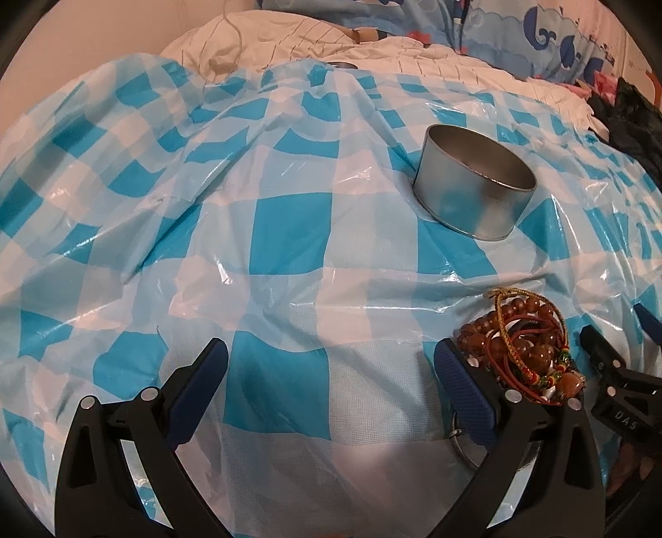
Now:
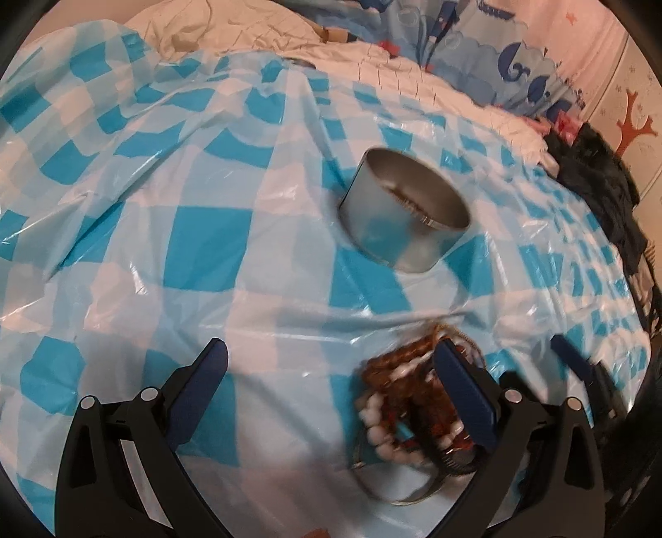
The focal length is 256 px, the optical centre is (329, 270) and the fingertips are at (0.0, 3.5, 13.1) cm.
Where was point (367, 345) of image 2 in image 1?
[458, 311]
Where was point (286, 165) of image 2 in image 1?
[354, 153]
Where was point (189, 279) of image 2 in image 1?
[276, 265]
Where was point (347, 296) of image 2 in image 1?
[434, 262]
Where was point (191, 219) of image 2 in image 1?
[272, 209]
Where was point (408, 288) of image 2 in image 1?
[490, 253]
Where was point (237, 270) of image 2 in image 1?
[324, 250]
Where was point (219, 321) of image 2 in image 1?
[309, 299]
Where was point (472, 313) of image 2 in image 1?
[553, 275]
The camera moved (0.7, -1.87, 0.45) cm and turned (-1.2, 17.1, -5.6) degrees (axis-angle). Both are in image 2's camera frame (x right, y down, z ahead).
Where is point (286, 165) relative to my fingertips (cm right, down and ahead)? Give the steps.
Same point in image 1: (354, 153)
Lens distortion: too large to triangulate
Depth by eye ~ 19.3 cm
Right of the camera ~ -3.5 cm
Down from the camera ~ -8.5 cm
Offset = (right, down, depth) - fingertips = (-3.5, -8.5, 19.3) - (0.0, 3.5, 13.1) = (-3.5, -12.0, 6.2) cm
Between the fingers? no
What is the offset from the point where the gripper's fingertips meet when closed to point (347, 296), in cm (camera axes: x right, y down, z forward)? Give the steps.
Same point in image 1: (434, 262)
Lens distortion: small
With the camera's turn undone = (434, 262) rotated by (1.2, -17.1, 5.6) degrees = (353, 263)
Shift in y = 263 - 296 = -33 px
Pixels from centre = 263 - 270 = -7 px
Depth = (focal length * move down - pixels from centre * move ahead) / shift = (256 * (-1.87) - (-7) * 0.45) / (-33) = (-478.72 - (-3.15)) / (-33) = -475.57 / (-33) = 14.4 cm
Right of the camera = (x - centre x) * depth / focal length = (347 - 329) * 14.4 / 256 = 1.0 cm
Down from the camera = (y - centre y) * depth / focal length = (296 - 270) * 14.4 / 256 = 1.5 cm
Offset = (right, down, depth) - fingertips = (1.0, 1.5, 14.4) - (0.0, 3.5, 13.1) = (1.0, -2.0, 1.3) cm
Between the fingers? no
